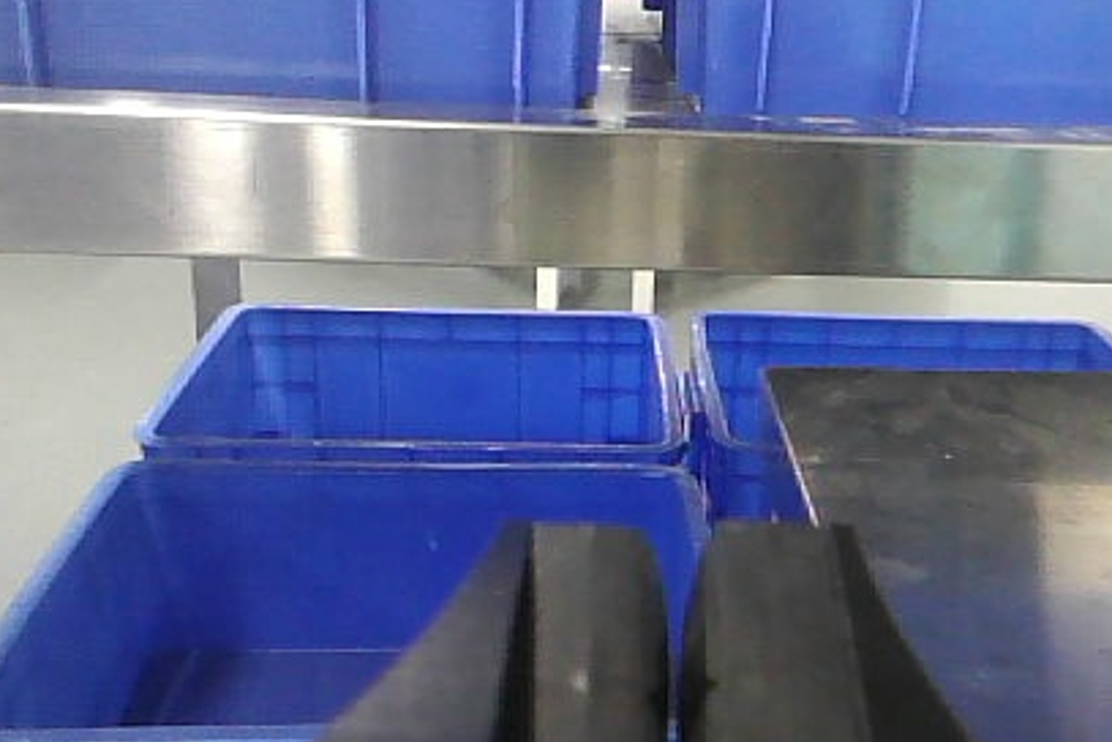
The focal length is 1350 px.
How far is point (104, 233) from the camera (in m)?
0.528
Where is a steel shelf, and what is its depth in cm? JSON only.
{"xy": [472, 184], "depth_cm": 53.7}
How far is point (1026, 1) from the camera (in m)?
0.589
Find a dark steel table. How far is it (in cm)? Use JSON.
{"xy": [1102, 598], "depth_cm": 41.4}
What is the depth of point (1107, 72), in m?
0.603
